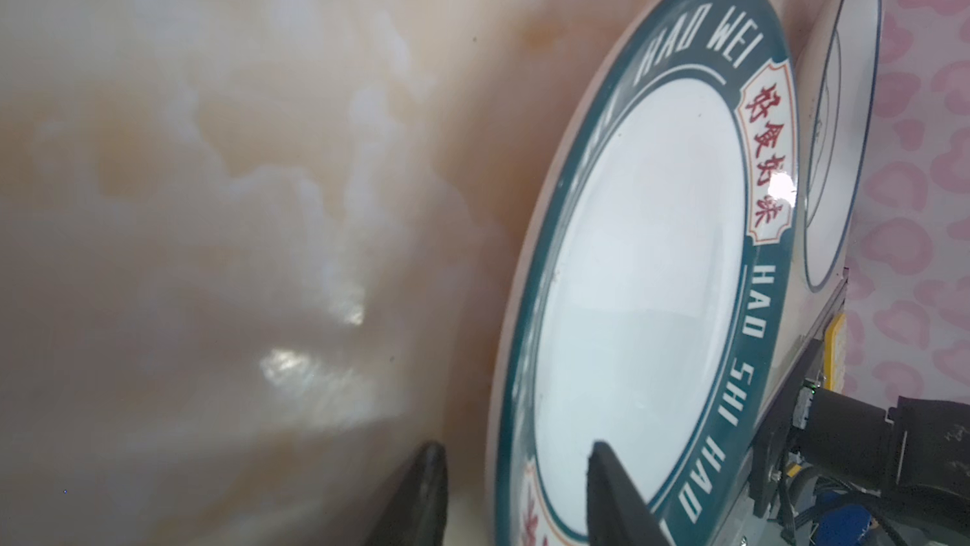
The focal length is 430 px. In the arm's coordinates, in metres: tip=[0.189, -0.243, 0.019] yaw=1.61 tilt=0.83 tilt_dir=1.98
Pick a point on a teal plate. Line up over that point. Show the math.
Teal plate: pixel (656, 253)
Where the gripper would land: (509, 471)
Error right in the image ≈ 0.079 m
Error up in the image ≈ 0.028 m
Image right, in the arm's axes = (cos(yaw), sin(yaw)) = (cos(1.61), sin(1.61)) = (-0.039, 0.999)
Image up, in the arm's axes = (-sin(yaw), cos(yaw)) = (-0.999, -0.039)
Move = error right · image right + error up · image up = 0.079 · (-0.039, 0.999) + 0.028 · (-0.999, -0.039) = (-0.031, 0.078) m
Target = tip + move = (0.189, -0.243) + (-0.031, 0.078) = (0.158, -0.165) m
Distance to move = √((-0.031)² + 0.078²) = 0.084 m
Already lined up (within 0.02 m)? 0.084 ≥ 0.02, so no
